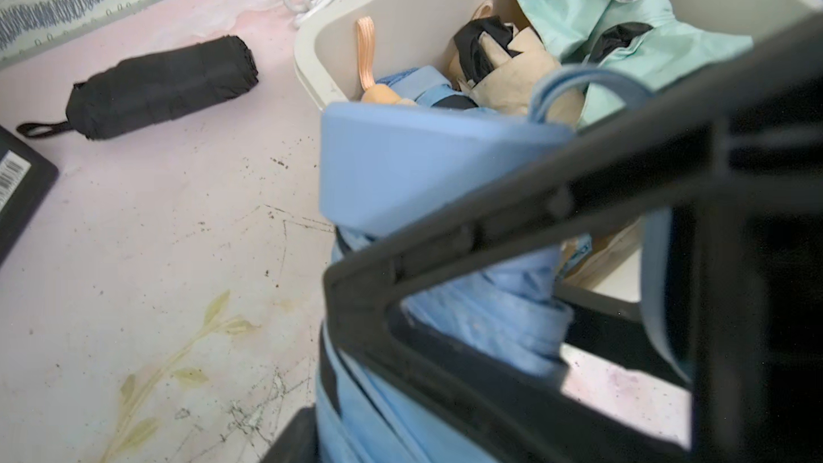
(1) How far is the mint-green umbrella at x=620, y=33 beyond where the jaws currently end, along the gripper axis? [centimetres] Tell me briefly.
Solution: 22 centimetres forward.
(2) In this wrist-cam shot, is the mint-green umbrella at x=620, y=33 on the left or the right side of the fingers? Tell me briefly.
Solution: Right, no doubt.
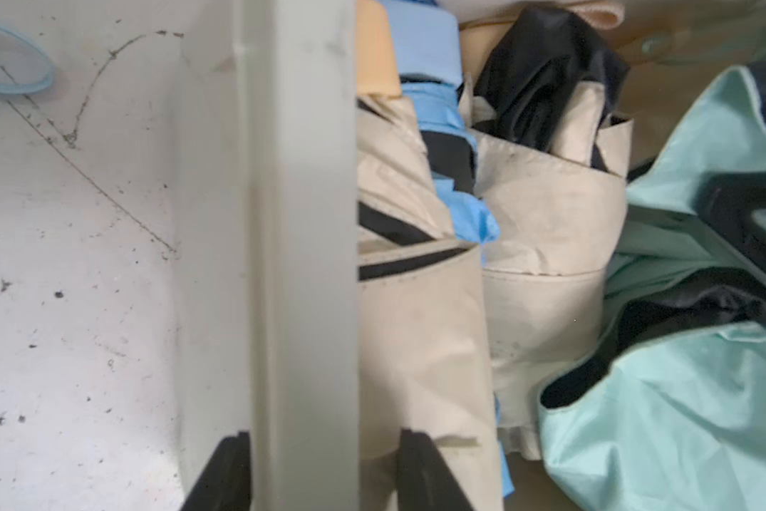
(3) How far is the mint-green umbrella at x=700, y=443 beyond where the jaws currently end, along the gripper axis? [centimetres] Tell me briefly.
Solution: 5 centimetres forward.
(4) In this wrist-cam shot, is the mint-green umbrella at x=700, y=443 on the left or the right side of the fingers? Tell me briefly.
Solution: Right, no doubt.
